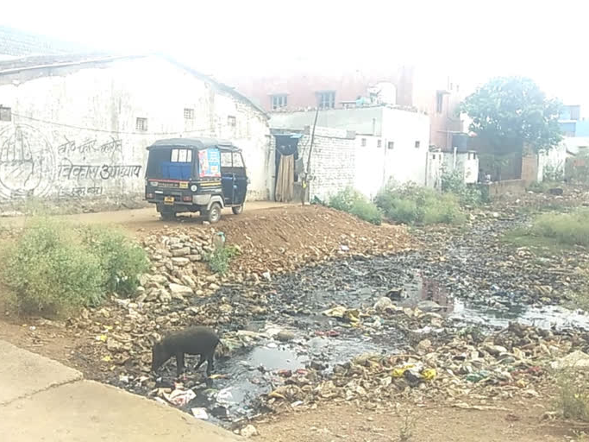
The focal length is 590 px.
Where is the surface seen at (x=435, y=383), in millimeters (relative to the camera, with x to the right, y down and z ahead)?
(1609, 1851, 6736)

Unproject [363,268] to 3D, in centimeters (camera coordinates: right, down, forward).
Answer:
(185, 126, 1582)

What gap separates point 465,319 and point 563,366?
4044mm

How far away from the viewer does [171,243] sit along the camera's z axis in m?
13.1

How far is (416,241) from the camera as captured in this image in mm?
19903

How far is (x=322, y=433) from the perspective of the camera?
5.10 metres

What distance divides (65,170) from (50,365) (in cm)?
1108

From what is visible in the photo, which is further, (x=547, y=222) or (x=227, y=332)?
(x=547, y=222)

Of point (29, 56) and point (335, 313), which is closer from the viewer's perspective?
point (335, 313)

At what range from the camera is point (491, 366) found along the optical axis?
24.7 ft

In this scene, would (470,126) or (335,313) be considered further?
(470,126)

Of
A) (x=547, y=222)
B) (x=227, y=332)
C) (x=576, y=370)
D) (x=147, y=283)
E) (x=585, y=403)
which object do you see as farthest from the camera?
(x=547, y=222)

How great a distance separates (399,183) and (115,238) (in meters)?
18.6

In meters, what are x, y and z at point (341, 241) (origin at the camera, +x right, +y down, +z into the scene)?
(1.42, 0.62, 17.98)

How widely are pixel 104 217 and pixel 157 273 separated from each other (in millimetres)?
4131

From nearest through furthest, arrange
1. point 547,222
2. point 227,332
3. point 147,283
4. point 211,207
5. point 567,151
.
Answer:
point 227,332 < point 147,283 < point 211,207 < point 547,222 < point 567,151

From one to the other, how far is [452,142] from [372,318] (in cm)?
2788

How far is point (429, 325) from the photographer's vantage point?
10.2m

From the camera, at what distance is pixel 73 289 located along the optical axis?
9.01 meters

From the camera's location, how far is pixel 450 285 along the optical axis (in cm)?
1389

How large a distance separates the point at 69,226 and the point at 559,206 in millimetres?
25965

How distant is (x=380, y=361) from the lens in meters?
7.81

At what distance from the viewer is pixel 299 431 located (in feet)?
17.1
